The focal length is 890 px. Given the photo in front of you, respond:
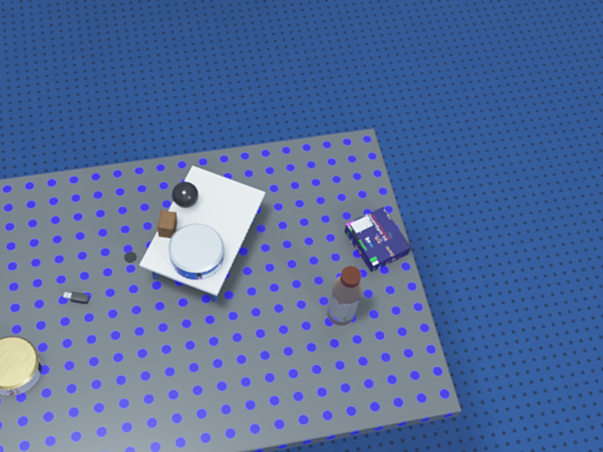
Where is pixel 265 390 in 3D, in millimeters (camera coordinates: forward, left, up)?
(1370, 56, -252)

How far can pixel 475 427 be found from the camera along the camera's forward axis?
217.0 centimetres

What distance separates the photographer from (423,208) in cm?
246.5

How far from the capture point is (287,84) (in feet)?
8.66

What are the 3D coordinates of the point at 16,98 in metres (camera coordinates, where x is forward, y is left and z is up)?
(2.543, 0.816, 0.366)

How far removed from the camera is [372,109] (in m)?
2.62

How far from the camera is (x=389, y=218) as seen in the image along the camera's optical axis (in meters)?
1.51

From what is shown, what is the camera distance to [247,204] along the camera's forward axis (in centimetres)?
144.6

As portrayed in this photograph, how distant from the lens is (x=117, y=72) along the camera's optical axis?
2617 mm

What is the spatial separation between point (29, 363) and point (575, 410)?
141.7 centimetres

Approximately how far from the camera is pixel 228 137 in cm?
253.2

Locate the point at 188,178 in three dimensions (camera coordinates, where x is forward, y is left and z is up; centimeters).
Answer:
(146.1, 18.4, 7.7)

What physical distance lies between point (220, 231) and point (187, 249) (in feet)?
0.26

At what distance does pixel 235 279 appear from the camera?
1.46 meters

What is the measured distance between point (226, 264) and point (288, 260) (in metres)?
0.13

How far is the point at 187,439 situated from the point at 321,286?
0.33m

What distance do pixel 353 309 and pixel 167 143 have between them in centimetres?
126.1
